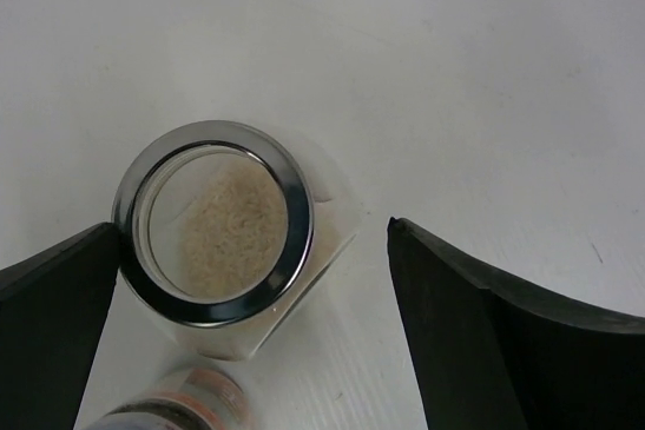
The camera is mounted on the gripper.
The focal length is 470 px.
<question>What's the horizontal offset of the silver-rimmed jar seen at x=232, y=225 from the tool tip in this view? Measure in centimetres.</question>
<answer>1.5 cm to the left</answer>
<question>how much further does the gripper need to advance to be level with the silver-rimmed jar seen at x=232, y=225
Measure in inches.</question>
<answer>2.4 in</answer>
